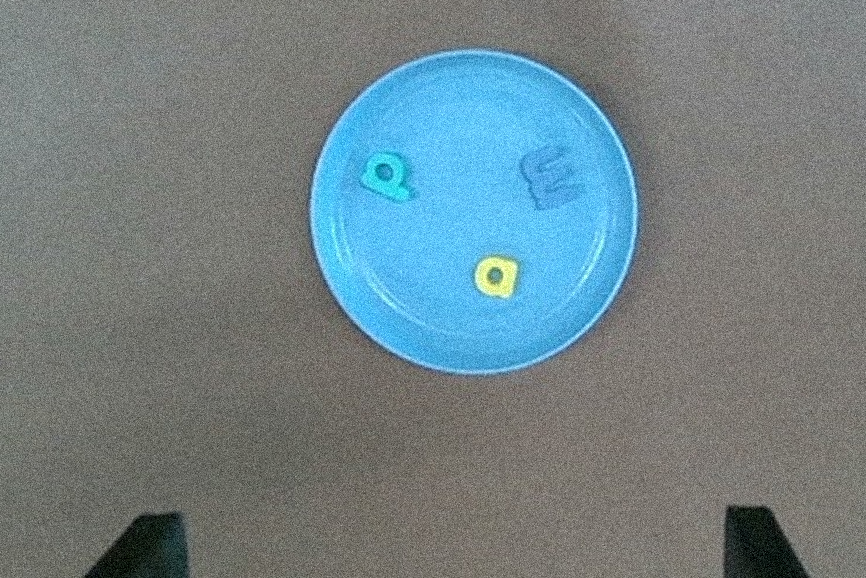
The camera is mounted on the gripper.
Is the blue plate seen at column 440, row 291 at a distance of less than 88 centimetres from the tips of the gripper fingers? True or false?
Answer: True.
